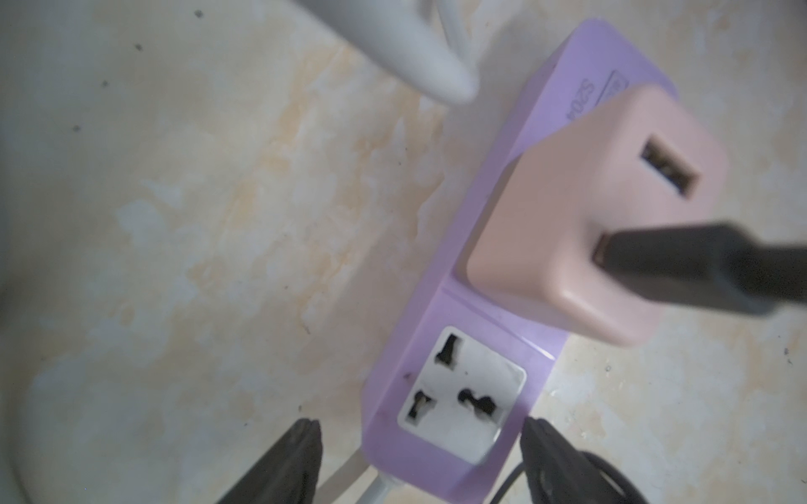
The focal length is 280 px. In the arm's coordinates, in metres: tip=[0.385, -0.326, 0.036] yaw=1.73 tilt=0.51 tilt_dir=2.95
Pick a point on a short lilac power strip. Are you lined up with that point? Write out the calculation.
Short lilac power strip: at (595, 64)
Spot straight below the gripper: (408, 417)
Offset right in the image ~ 0.061 m
Offset up in the image ~ 0.111 m
Image right, in the arm's axes = (cos(yaw), sin(yaw)) = (cos(1.73), sin(1.73)) = (-0.159, 0.987)
Image up, in the arm's axes = (-sin(yaw), cos(yaw)) = (-0.987, -0.159)
Move = offset right * image right + offset up * image up = 0.061 * (-0.159, 0.987) + 0.111 * (-0.987, -0.159) = (-0.119, 0.043) m
Goal = tip + move = (0.385, -0.326) + (-0.119, 0.043) = (0.266, -0.283) m
Length of the move = sqrt((-0.119)**2 + 0.043**2) = 0.127 m
Lined up (within 0.02 m)? 0.127 >= 0.02, so no
